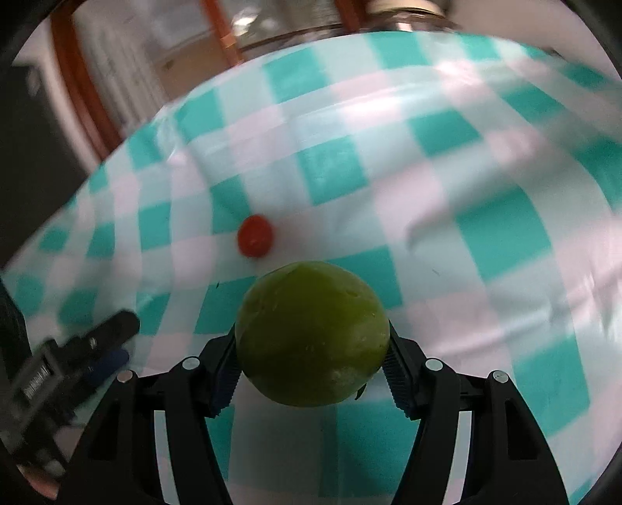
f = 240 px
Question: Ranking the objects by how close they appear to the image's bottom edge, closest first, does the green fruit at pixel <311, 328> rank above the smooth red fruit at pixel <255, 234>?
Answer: Yes.

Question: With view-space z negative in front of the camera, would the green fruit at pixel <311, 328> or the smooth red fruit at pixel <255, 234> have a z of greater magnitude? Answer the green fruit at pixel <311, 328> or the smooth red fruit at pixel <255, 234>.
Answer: The smooth red fruit.

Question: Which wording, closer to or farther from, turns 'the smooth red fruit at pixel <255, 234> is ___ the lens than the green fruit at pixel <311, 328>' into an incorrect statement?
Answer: Closer to.

